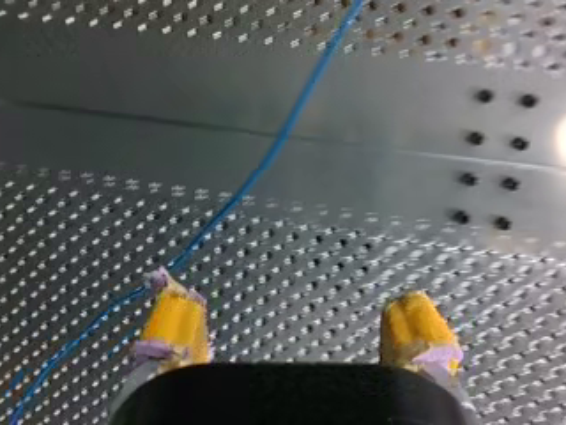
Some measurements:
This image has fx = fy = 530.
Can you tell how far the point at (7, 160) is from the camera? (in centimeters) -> 46.0 centimeters.
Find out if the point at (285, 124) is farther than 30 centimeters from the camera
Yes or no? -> Yes.
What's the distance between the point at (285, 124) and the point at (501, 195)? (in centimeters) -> 17.0 centimeters.
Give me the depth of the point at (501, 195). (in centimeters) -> 39.7 centimeters.
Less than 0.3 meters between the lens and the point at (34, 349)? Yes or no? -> No.
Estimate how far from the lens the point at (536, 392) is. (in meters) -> 0.425 meters.
